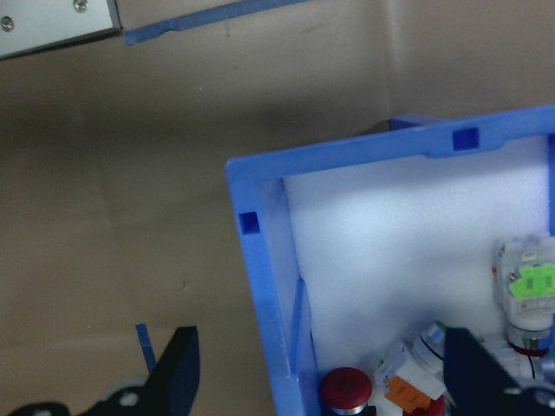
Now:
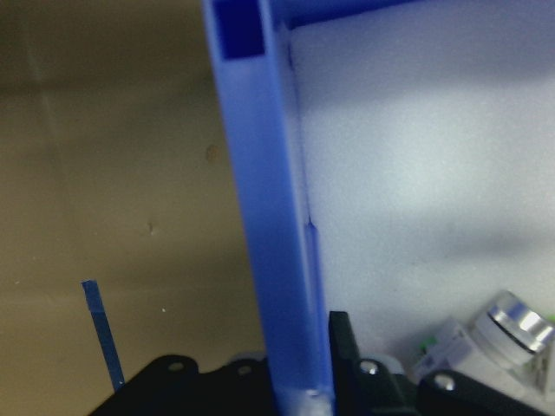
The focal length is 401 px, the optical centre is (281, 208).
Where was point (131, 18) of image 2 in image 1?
[165, 146]
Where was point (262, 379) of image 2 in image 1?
on the gripper
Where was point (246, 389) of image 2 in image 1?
on the gripper
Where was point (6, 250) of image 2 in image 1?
[73, 310]
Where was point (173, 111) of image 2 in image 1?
[197, 208]
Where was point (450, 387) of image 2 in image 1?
on the gripper
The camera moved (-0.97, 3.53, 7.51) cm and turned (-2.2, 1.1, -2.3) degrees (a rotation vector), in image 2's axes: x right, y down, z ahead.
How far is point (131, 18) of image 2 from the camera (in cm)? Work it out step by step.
Match in image 1: (165, 146)
Lens distortion: small
Corrected for the turn = (165, 146) rotated by (2.2, -1.1, 2.3) degrees = (159, 125)
Shift in y = 125 − 18 = 107 px
Pixels from centre = 125 − 208 = -83 px
Depth = (focal length × move down − pixels from centre × move ahead) / shift = (401 × 3.53 − (-83) × 7.51) / 107 = (1415.53 − (-623.33)) / 107 = 2038.86 / 107 = 19.1 cm
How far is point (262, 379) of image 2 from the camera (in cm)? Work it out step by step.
Match in image 1: it moves with the camera, so can't triangulate
Depth by eye ≈ 11.3 cm
